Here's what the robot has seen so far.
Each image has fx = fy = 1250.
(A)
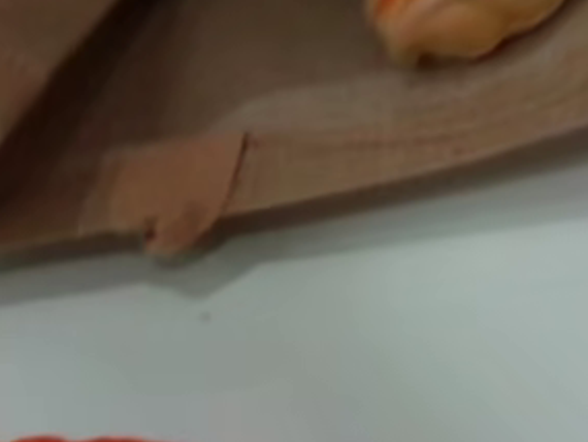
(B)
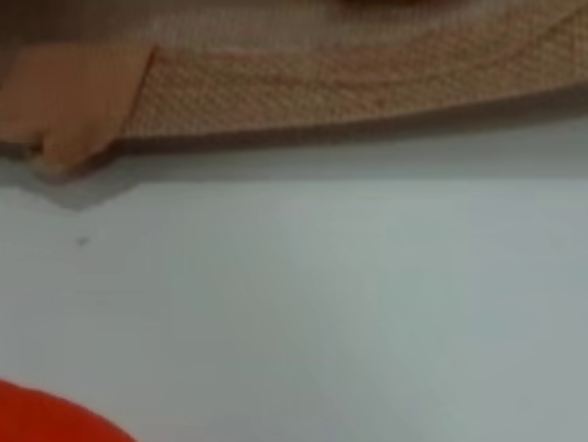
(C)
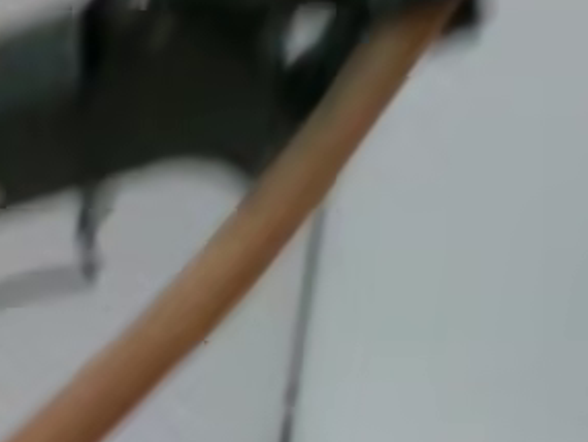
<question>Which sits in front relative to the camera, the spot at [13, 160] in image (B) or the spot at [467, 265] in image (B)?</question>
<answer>spot at [467, 265] in image (B)</answer>
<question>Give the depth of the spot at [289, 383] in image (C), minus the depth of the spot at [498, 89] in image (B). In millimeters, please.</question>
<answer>545</answer>
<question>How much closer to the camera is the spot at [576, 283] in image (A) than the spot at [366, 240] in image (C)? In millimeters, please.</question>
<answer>494</answer>
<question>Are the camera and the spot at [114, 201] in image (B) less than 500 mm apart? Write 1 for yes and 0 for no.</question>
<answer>1</answer>
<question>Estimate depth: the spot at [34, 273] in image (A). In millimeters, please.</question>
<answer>407</answer>
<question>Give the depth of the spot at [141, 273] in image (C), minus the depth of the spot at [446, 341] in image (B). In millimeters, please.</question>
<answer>513</answer>
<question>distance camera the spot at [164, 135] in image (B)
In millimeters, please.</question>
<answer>343</answer>
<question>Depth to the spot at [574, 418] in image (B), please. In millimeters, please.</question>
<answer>277</answer>
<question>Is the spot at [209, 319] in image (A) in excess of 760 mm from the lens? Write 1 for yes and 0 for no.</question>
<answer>0</answer>
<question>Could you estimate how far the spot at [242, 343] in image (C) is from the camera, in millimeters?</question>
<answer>847</answer>
